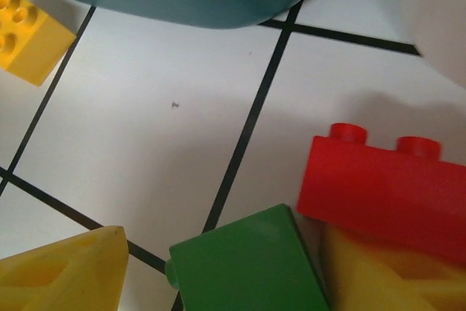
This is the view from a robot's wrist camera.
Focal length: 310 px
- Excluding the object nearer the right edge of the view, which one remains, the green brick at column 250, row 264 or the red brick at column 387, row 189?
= the green brick
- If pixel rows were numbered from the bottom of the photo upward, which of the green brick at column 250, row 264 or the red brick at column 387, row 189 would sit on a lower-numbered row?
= the green brick
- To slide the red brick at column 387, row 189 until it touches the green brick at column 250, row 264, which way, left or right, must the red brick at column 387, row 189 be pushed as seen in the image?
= left
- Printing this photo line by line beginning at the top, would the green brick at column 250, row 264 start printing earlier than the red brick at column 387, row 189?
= no
